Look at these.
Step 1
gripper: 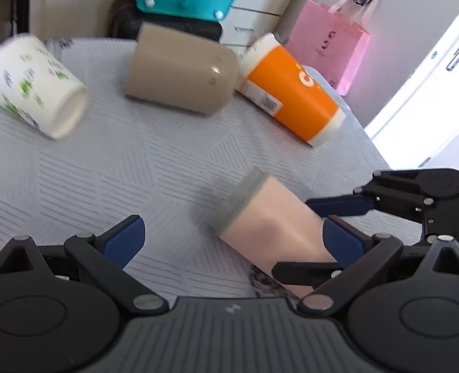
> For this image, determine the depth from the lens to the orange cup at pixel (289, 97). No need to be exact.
It's roughly 0.31 m from the lens.
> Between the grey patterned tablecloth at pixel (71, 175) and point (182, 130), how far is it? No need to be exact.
Approximately 0.12 m.
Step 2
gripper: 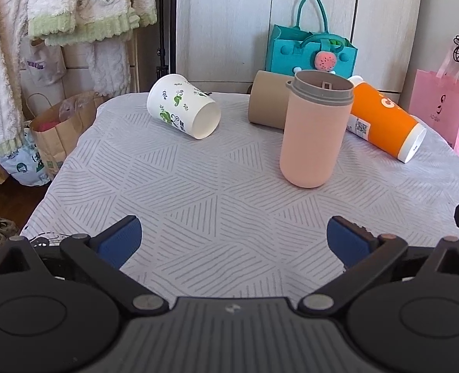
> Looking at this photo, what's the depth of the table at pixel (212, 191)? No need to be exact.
0.29 m, roughly.
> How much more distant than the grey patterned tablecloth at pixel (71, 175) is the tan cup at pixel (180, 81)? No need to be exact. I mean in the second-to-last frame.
It's 0.04 m farther away.
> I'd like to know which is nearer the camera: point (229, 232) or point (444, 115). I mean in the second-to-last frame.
Point (229, 232).
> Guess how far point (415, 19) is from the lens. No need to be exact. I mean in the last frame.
Around 0.93 m.
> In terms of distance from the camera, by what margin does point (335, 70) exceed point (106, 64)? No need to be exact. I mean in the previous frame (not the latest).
By about 0.61 m.
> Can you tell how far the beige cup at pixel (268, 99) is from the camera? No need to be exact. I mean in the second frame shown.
That's 0.36 m.
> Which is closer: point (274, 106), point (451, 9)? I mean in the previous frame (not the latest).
That would be point (274, 106).
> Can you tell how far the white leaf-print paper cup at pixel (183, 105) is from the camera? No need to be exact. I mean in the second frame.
It's 0.34 m away.
